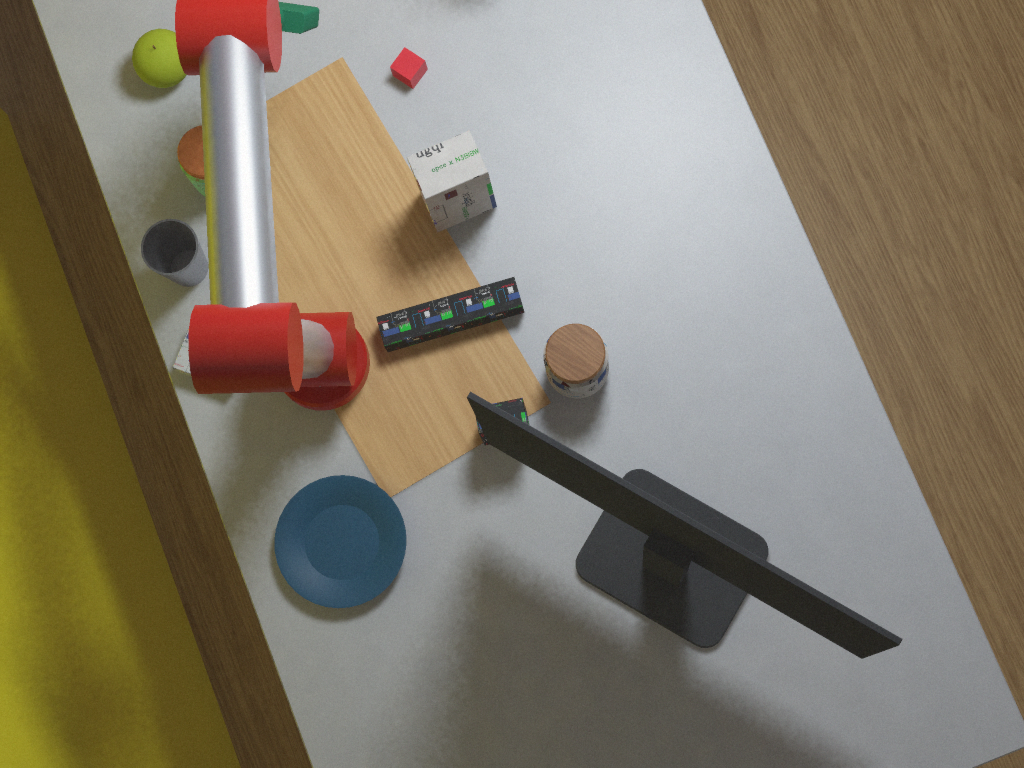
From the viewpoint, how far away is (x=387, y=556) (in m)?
2.507

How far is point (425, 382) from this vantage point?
2.559m

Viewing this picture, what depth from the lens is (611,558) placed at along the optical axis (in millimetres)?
2490

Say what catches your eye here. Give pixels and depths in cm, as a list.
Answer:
- cup [174, 252]: 260.4 cm
- box [450, 314]: 253.3 cm

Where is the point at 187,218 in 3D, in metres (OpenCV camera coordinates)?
(-0.457, -0.233, 2.628)

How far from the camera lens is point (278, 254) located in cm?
260.7

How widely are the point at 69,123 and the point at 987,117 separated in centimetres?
170.5

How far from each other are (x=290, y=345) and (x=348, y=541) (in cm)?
56.2

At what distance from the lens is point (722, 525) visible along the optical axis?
8.167 feet

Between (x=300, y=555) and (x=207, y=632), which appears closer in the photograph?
(x=300, y=555)

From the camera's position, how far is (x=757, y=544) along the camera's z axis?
2482 mm

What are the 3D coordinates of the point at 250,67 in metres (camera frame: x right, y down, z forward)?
(-0.304, -0.368, 2.171)

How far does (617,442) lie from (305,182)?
1.879 ft

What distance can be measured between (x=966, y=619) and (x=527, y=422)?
633mm

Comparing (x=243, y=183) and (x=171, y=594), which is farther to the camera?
(x=171, y=594)

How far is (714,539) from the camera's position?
2022 mm

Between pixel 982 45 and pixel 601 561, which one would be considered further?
pixel 982 45

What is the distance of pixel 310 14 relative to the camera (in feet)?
7.762
